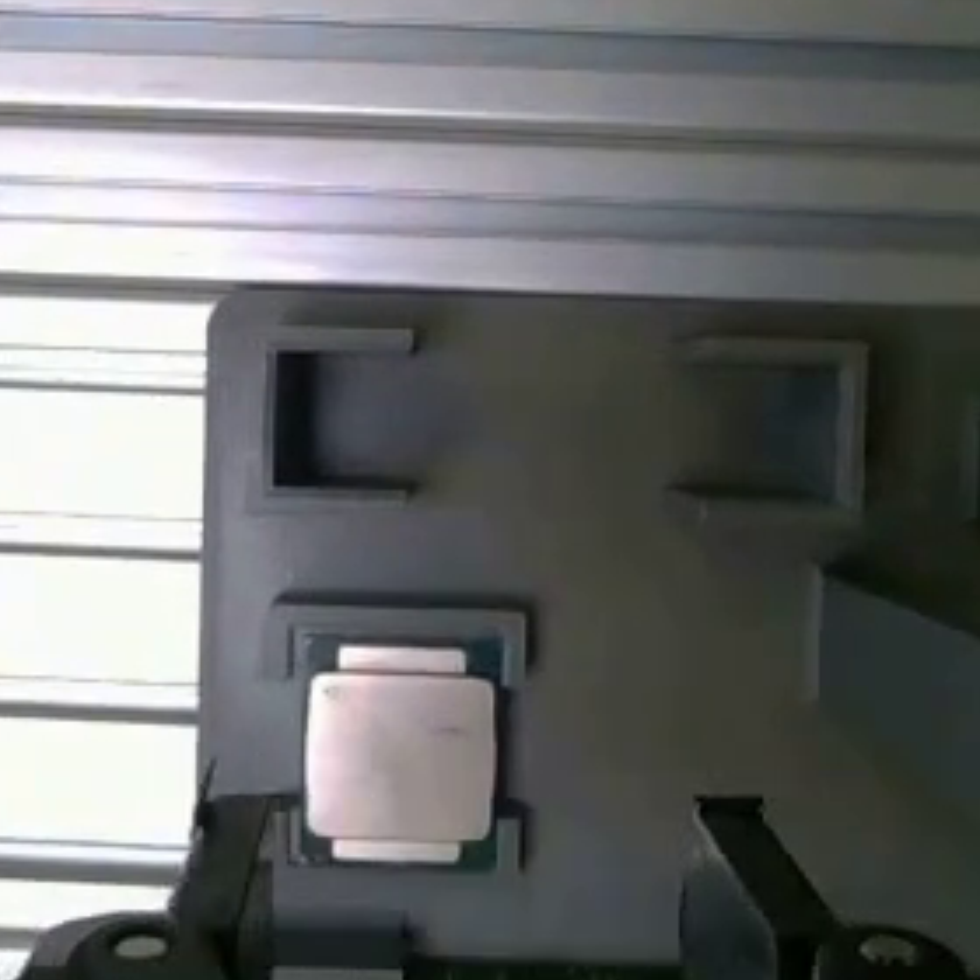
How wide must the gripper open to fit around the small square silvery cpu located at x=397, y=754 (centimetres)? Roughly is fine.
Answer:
Probably around 4 centimetres.
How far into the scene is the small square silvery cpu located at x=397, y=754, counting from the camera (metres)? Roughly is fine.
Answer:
The depth is 0.31 metres.
